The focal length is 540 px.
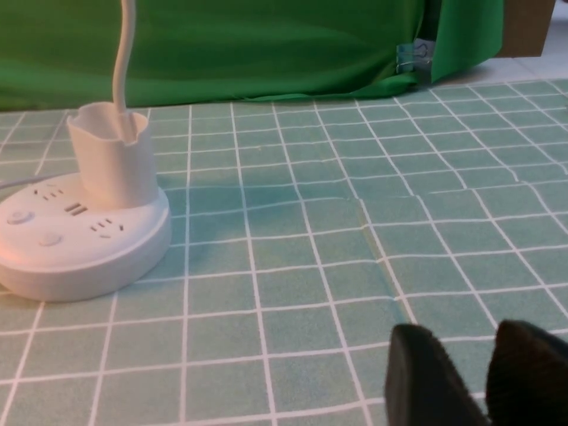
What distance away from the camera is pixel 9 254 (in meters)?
0.349

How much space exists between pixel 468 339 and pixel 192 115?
15.84 inches

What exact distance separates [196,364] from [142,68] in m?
0.420

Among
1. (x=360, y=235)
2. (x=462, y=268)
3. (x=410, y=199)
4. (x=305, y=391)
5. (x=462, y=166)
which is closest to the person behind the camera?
(x=305, y=391)

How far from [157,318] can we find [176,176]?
184mm

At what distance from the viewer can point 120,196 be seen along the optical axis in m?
0.388

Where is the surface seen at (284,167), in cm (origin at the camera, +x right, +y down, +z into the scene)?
(0.1, -4.3, 50.3)

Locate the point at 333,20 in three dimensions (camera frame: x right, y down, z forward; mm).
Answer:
(56, -215, 608)

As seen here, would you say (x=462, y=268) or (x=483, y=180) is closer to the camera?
(x=462, y=268)

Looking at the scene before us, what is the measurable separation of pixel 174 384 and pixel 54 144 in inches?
13.93

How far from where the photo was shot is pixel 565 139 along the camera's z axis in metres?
0.531

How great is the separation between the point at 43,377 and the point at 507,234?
0.330m

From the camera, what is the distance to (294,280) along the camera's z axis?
1.208 ft

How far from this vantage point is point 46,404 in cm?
28.6

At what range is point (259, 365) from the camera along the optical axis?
0.307 metres

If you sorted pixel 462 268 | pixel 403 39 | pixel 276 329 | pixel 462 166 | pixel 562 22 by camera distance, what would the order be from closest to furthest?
pixel 276 329 → pixel 462 268 → pixel 462 166 → pixel 403 39 → pixel 562 22

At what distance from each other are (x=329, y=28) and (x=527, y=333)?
0.560 meters

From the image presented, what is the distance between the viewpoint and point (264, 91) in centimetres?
63.5

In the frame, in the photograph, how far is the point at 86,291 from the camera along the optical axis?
1.146ft

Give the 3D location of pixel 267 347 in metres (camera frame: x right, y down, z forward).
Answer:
(-0.010, 0.080, 0.319)

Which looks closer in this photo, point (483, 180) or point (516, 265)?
point (516, 265)

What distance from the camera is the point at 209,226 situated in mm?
424

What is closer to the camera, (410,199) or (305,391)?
(305,391)
